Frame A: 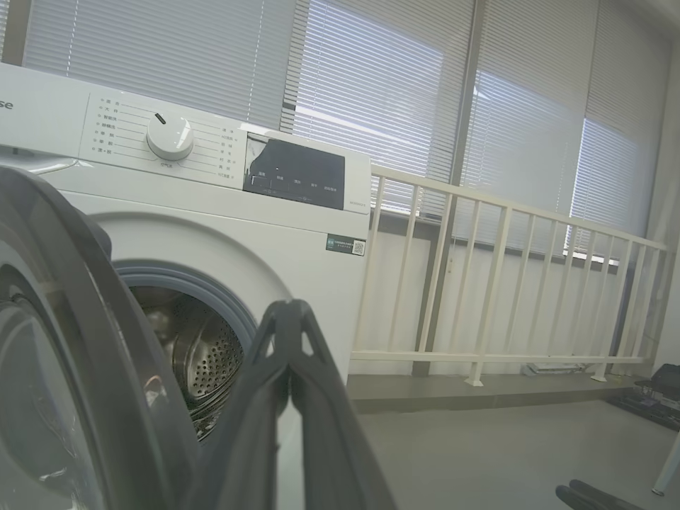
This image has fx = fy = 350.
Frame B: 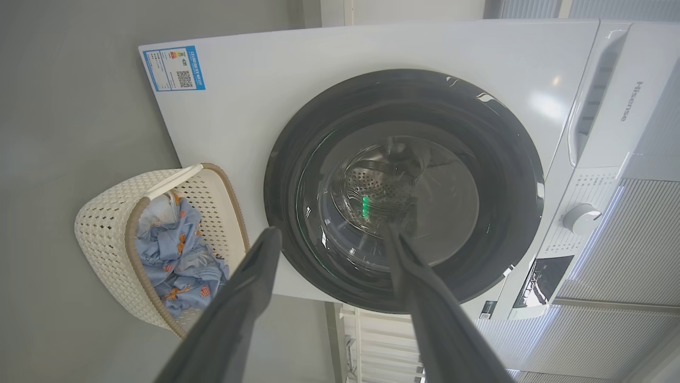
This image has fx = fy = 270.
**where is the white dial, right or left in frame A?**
Left.

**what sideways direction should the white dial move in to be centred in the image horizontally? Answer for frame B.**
Left.

